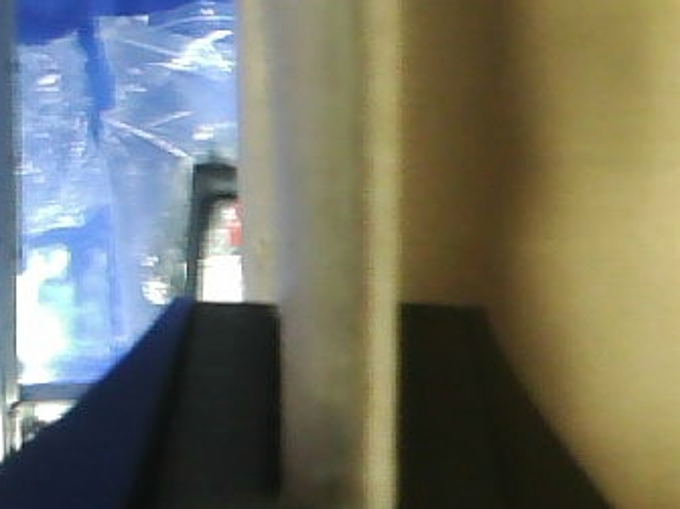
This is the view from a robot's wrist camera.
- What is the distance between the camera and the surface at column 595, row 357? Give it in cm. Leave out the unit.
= 32.4
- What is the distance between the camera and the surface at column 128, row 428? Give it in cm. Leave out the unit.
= 8.6
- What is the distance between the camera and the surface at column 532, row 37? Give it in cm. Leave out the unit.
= 30.8
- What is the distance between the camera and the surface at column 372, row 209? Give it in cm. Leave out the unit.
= 7.9
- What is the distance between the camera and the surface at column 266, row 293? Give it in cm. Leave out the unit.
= 9.1
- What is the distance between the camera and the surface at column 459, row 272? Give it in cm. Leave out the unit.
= 31.6
